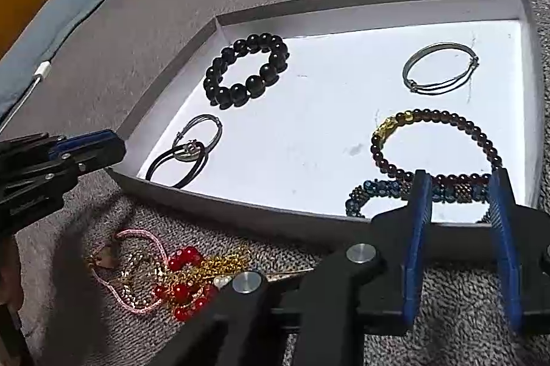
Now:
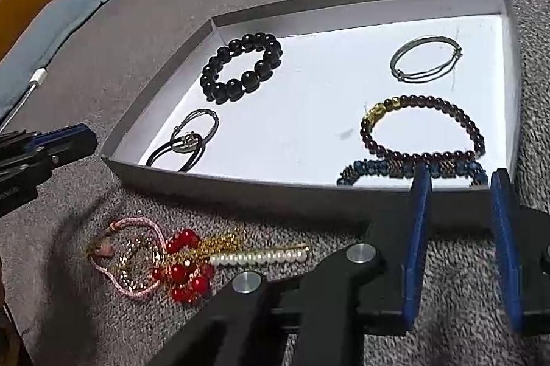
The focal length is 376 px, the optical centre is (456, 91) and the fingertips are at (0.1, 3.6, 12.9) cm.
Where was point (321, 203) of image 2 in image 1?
[328, 228]
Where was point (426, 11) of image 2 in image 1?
[440, 14]
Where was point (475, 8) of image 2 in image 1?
[493, 12]
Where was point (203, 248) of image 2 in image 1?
[206, 269]
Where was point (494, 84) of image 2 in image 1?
[513, 99]
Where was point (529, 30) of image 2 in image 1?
[549, 38]
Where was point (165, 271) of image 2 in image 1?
[168, 290]
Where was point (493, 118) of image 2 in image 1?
[512, 136]
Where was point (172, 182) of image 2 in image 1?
[174, 197]
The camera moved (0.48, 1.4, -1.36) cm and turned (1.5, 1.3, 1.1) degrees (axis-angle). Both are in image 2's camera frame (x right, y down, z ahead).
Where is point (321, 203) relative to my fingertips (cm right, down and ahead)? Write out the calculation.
In image 1: (328, 228)
Lens distortion: too large to triangulate
Depth by eye ~ 15.7 cm
Right of the camera ~ -6.1 cm
Down from the camera ~ 5.1 cm
Offset = (right, down, depth) - fingertips = (-6.1, 5.1, 15.7) - (0.1, 3.6, 12.9) = (-6.2, 1.5, 2.8) cm
Would the fingertips close on that exact spot? no
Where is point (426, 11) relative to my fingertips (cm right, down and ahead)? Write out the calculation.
In image 1: (440, 14)
Lens distortion: small
Corrected for the turn = (440, 14) rotated by (-1.5, -1.3, -1.1) degrees = (430, 25)
Shift in y = 25 - 11 = 14 px
Pixels from centre = 25 - 91 = -66 px
Depth = (focal length * move down - pixels from centre * move ahead) / shift = (376 * 1.4 - (-66) * (-1.36)) / 14 = (526.4 - 89.76) / 14 = 436.64 / 14 = 31.2 cm
Right of the camera ~ -2.6 cm
Down from the camera ~ -6.8 cm
Offset = (right, down, depth) - fingertips = (-2.6, -6.8, 31.2) - (0.1, 3.6, 12.9) = (-2.7, -10.4, 18.3) cm
Would the fingertips close on that exact spot? no
